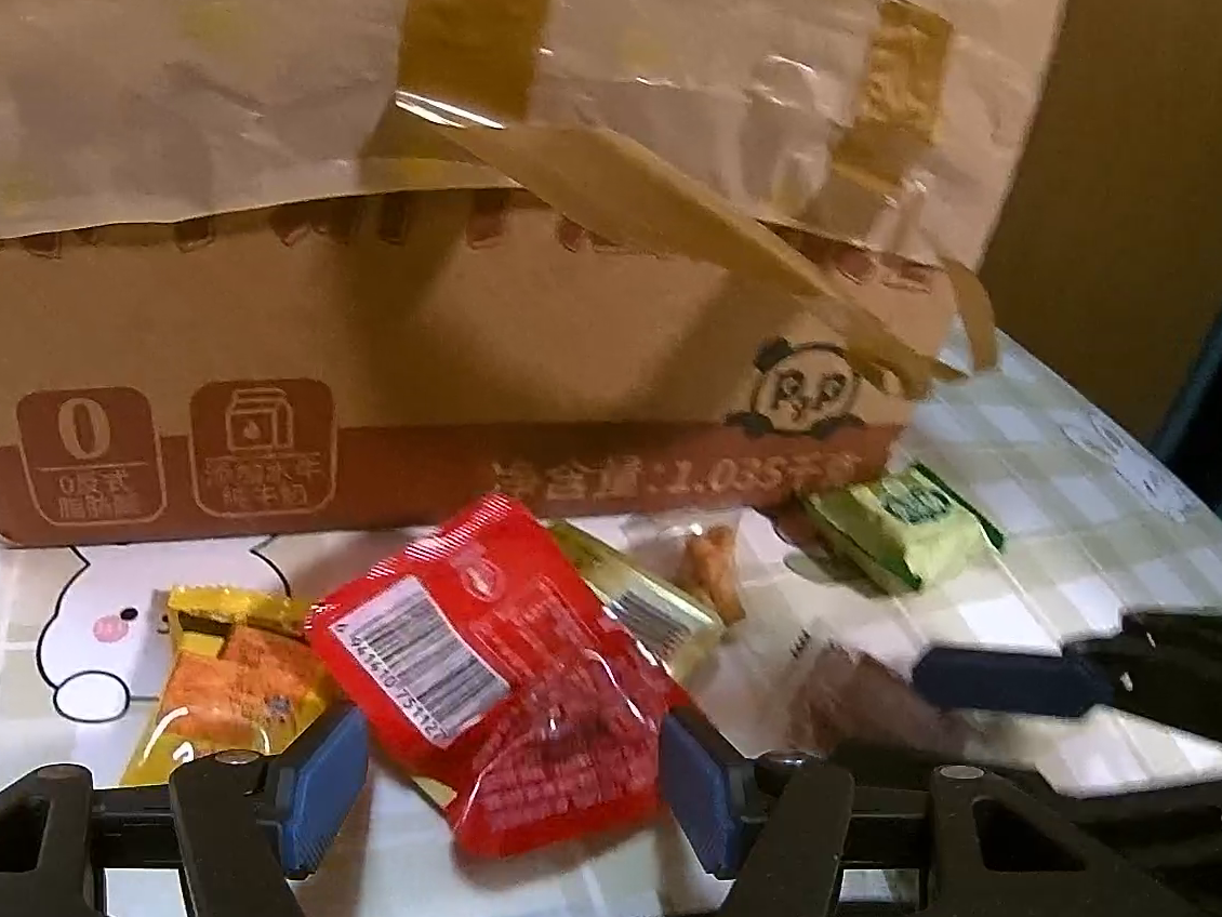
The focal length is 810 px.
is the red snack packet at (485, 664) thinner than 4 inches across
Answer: Yes
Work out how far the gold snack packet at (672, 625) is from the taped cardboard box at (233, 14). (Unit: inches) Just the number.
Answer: 6.8
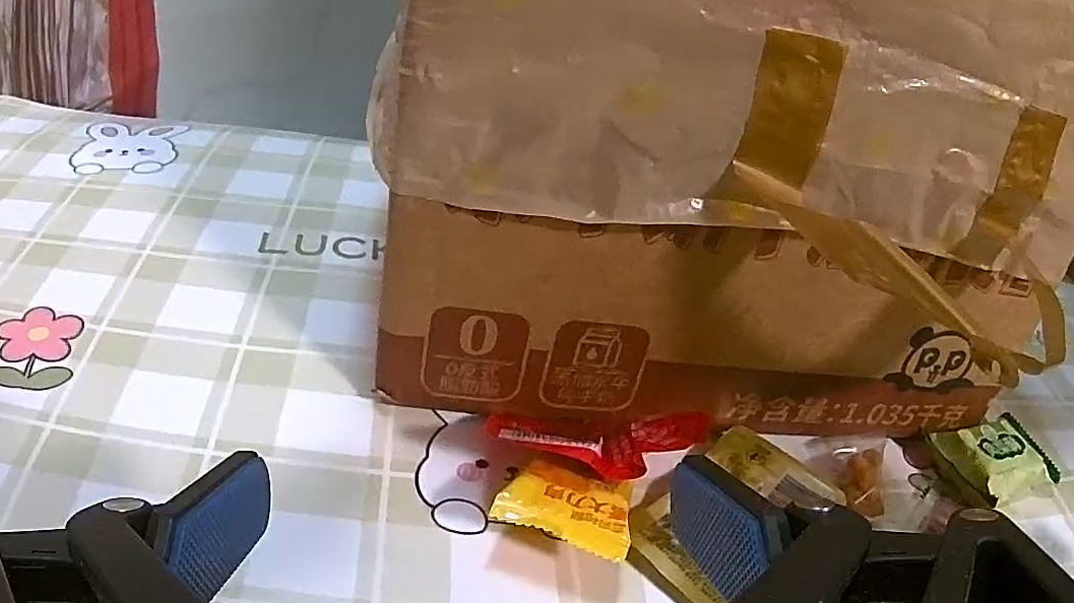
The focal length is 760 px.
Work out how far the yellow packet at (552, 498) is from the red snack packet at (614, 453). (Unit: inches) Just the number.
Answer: 1.3
